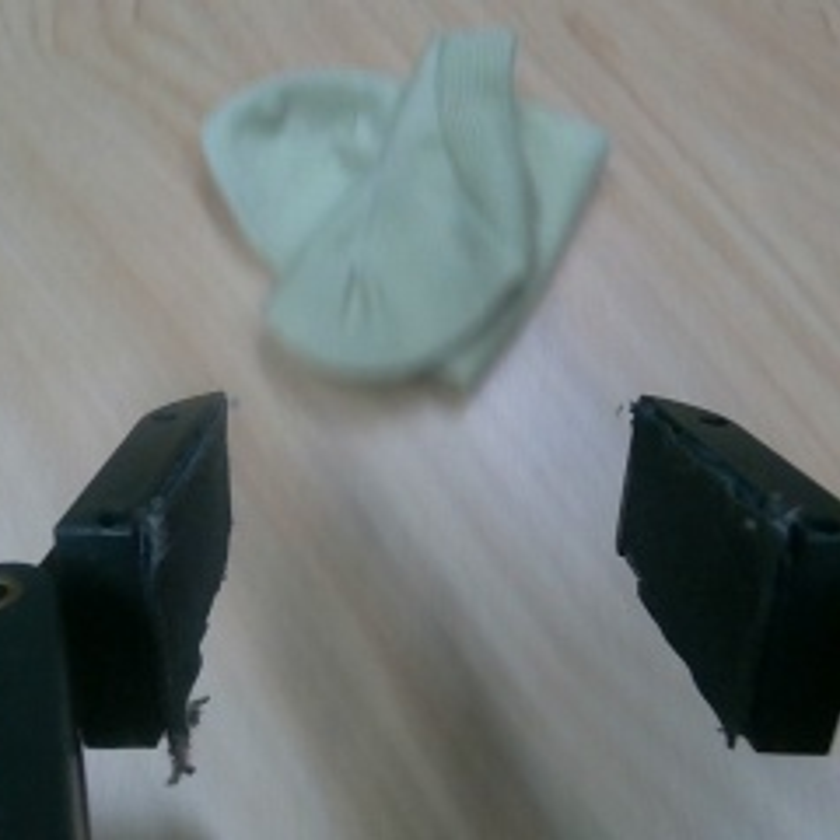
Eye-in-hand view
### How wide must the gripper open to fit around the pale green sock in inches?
3

